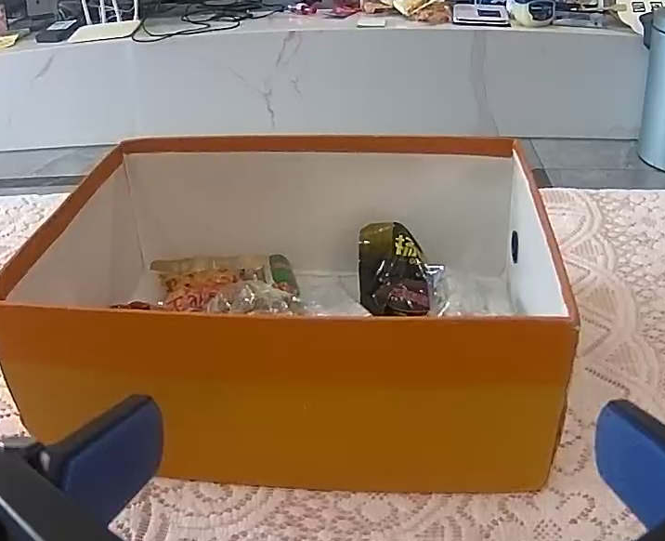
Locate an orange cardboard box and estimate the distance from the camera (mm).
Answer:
(291, 395), 320 mm

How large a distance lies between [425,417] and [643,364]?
194 mm

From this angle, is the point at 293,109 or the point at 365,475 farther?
the point at 293,109

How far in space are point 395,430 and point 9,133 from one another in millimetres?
1902

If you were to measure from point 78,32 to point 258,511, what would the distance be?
178.2 centimetres

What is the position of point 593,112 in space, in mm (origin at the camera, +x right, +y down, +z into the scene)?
(693, -422, 1728)

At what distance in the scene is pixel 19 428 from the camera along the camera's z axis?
40.4 cm

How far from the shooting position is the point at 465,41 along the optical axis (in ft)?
5.47

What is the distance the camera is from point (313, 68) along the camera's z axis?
1738 mm

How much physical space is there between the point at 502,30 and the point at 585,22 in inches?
9.51

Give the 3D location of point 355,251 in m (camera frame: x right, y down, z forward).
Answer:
(0.017, -0.014, 0.515)

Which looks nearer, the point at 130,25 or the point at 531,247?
the point at 531,247

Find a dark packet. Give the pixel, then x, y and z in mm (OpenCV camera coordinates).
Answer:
(393, 270), at (41, 0, 468)

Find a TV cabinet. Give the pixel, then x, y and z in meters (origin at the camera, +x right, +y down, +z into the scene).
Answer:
[254, 88], at (-0.210, -0.475, 1.777)

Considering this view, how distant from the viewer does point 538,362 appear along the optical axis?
11.68 inches

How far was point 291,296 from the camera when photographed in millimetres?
461

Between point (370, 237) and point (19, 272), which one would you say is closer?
point (19, 272)

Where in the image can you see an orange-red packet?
(207, 283)

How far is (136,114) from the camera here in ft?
6.01

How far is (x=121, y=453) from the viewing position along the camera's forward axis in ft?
0.37

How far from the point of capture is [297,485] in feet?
1.17
